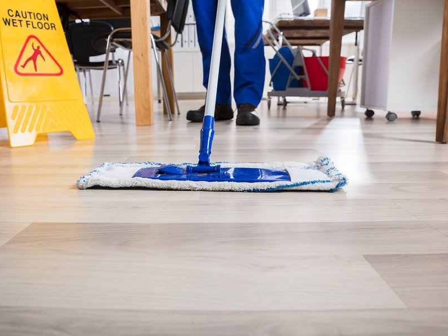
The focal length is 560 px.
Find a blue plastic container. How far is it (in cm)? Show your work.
Position in the image: (281, 69)
Edge pixels: (280, 90), (283, 46)
Size in pixels = sqrt((283 - 280)^2 + (90 - 46)^2) = 44 px
True size ≈ 29.0 cm
Depth = focal length * true size / size in pixels = 560 * 29.0 / 44 = 369.1 cm
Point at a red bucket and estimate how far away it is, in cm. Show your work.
Position in the image: (320, 72)
Edge pixels: (308, 75), (346, 65)
Size in pixels = sqrt((346 - 308)^2 + (75 - 65)^2) = 39 px
True size ≈ 24.6 cm
Depth = focal length * true size / size in pixels = 560 * 24.6 / 39 = 353.2 cm
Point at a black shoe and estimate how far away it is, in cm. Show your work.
Position in the image: (218, 116)
Edge pixels: (185, 116), (233, 111)
Size in pixels = sqrt((233 - 185)^2 + (116 - 111)^2) = 48 px
True size ≈ 23.8 cm
Depth = focal length * true size / size in pixels = 560 * 23.8 / 48 = 277.7 cm
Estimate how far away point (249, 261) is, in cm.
137.3
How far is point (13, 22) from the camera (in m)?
2.117
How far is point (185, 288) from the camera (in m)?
1.330
